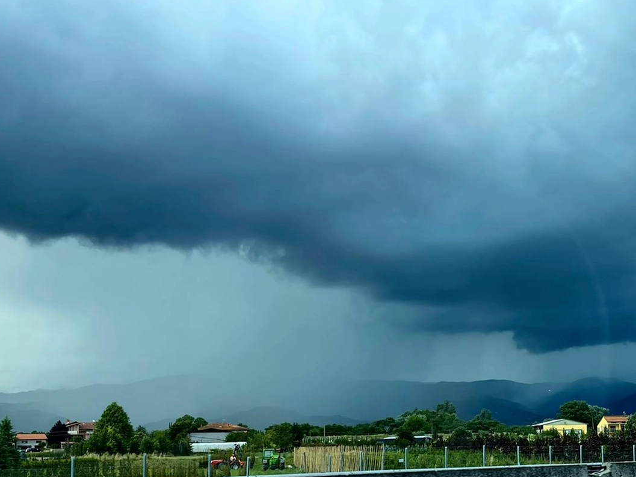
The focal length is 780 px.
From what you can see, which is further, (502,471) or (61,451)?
(61,451)

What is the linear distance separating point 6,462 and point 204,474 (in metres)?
11.6

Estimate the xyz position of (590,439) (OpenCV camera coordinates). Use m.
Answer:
(20.29, 14.96, 57.51)

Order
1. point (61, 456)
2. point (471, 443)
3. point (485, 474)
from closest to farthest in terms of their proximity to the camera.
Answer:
point (485, 474), point (61, 456), point (471, 443)

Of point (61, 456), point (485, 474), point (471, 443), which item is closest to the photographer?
point (485, 474)

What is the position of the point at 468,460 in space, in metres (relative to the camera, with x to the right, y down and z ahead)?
(8.68, 12.80, 44.77)

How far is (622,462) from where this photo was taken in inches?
339

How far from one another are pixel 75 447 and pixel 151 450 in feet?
25.7

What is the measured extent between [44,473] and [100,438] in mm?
57528

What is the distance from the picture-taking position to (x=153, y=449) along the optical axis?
7938 cm

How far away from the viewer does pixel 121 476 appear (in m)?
25.7

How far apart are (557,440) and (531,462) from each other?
13.2m

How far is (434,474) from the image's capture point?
6.47 m

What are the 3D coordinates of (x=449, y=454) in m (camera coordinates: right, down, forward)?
(8.69, 14.23, 51.19)

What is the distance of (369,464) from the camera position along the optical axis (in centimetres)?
3943

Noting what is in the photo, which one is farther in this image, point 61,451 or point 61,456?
point 61,451

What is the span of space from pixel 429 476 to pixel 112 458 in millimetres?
42707

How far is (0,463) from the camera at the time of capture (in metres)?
37.5

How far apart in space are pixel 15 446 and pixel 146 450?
29.3 meters

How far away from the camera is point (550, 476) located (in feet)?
25.1

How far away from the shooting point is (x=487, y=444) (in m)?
59.4

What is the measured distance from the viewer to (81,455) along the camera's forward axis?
5792 cm

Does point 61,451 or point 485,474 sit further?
point 61,451
